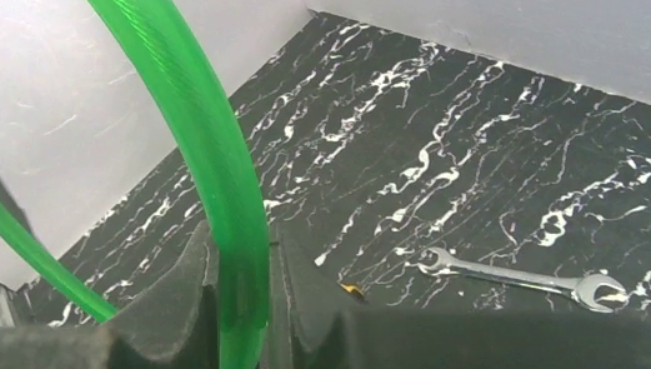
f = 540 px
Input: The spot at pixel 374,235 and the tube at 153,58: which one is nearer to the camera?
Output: The tube at 153,58
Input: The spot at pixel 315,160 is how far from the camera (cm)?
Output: 75.3 centimetres
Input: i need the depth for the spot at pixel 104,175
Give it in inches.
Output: 35.5 inches
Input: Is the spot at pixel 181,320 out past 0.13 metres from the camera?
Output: No
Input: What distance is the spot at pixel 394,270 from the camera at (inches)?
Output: 23.9 inches
